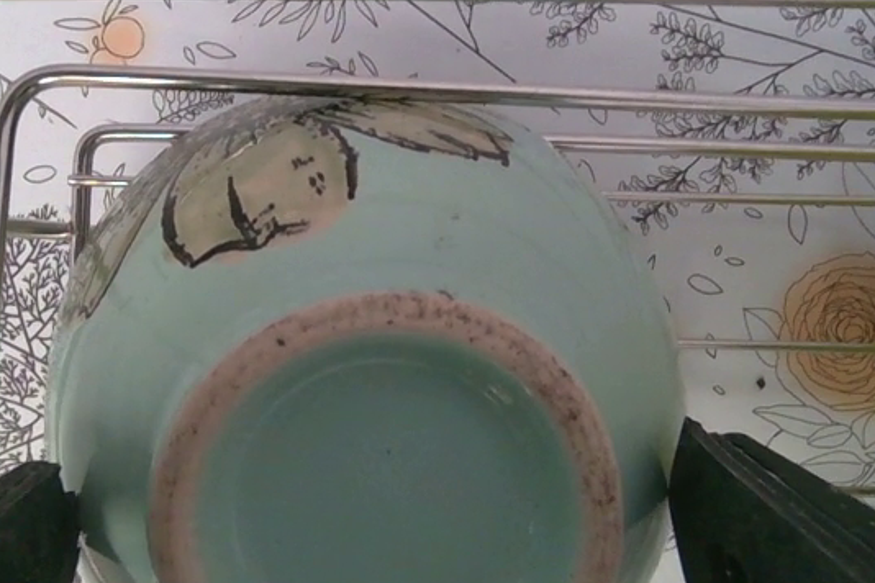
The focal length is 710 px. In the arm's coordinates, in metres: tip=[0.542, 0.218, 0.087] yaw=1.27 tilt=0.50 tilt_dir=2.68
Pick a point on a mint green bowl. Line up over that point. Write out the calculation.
Mint green bowl: at (364, 392)
Going straight down, the gripper lands at: (369, 497)
Offset right in the picture ≈ -0.001 m
Offset up in the picture ≈ 0.016 m
Picture right, in the arm's axes = (cos(yaw), sin(yaw)) = (cos(1.27), sin(1.27)) = (0.296, 0.955)
Picture up, in the arm's axes = (-sin(yaw), cos(yaw)) = (-0.955, 0.296)
Move = offset right × picture right + offset up × picture up = -0.001 × (0.296, 0.955) + 0.016 × (-0.955, 0.296) = (-0.016, 0.004) m
New position = tip + move = (0.542, 0.218) + (-0.016, 0.004) = (0.526, 0.222) m
Length of the move = √((-0.016)² + 0.004²) = 0.016 m
Lined up to begin with (within 0.02 m)? 0.016 < 0.02, so yes
